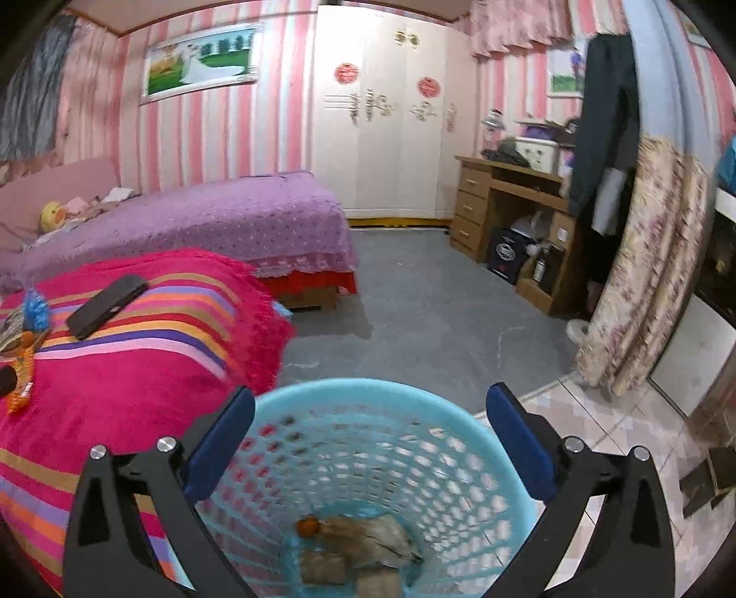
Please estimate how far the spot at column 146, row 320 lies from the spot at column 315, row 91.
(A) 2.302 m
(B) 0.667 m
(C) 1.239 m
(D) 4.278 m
A
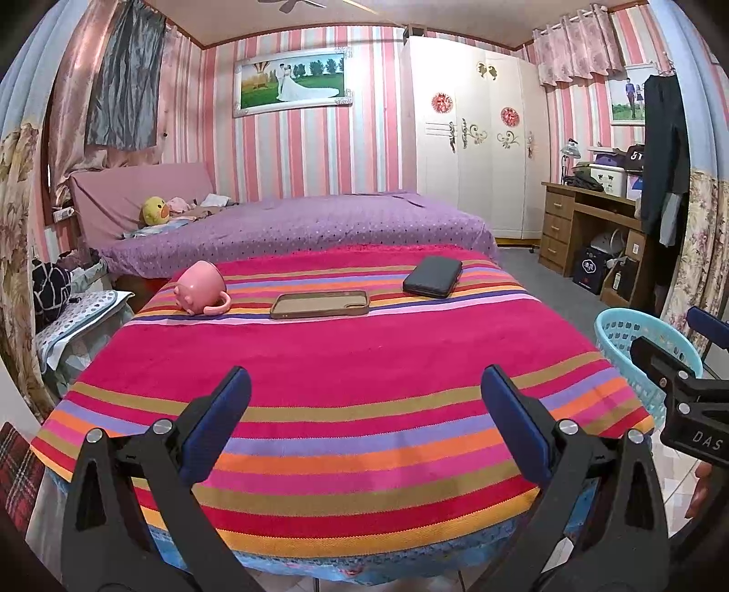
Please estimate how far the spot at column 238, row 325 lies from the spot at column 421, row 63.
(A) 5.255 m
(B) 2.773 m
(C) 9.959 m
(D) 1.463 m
B
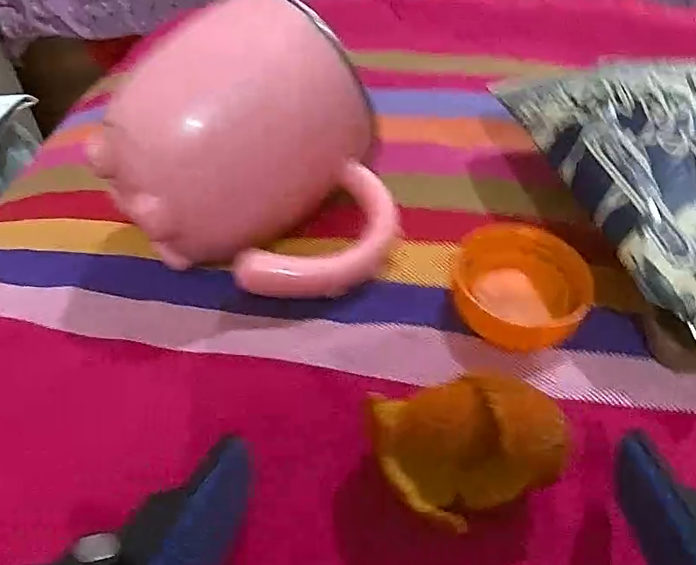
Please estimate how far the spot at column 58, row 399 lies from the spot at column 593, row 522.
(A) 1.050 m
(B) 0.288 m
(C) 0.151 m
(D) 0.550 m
C
